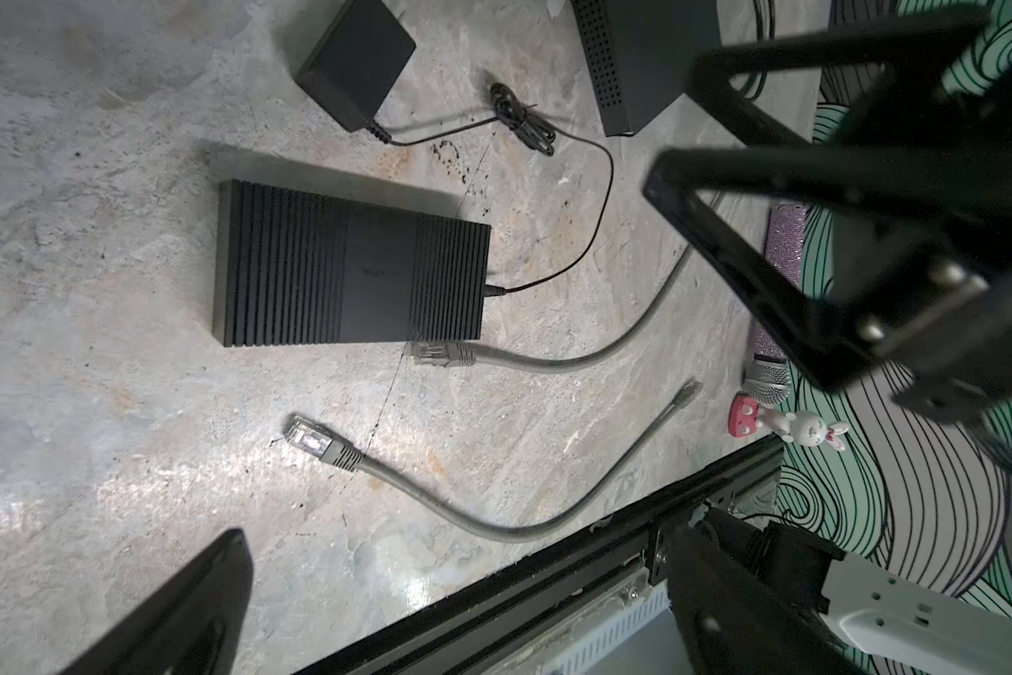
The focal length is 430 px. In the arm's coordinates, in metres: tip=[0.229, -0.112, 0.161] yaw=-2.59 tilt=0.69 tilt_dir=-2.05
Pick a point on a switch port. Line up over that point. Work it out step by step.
Switch port: at (484, 289)
Spot straight below the gripper: (274, 372)
Offset right in the picture ≈ 0.115 m
Offset up in the picture ≈ 0.035 m
Picture right, in the arm's axes = (cos(yaw), sin(yaw)) = (cos(-2.59), sin(-2.59)) = (-0.852, -0.524)
Picture up, in the arm's axes = (-sin(yaw), cos(yaw)) = (0.524, -0.852)
Move = offset right × picture right + offset up × picture up = 0.115 × (-0.852, -0.524) + 0.035 × (0.524, -0.852) = (-0.080, -0.090) m
New position = tip + move = (0.229, -0.112) + (-0.080, -0.090) = (0.149, -0.202) m
Length of the move = √((-0.080)² + (-0.090)²) = 0.120 m
Lined up to begin with (within 0.02 m)? 0.120 ≥ 0.02, so no
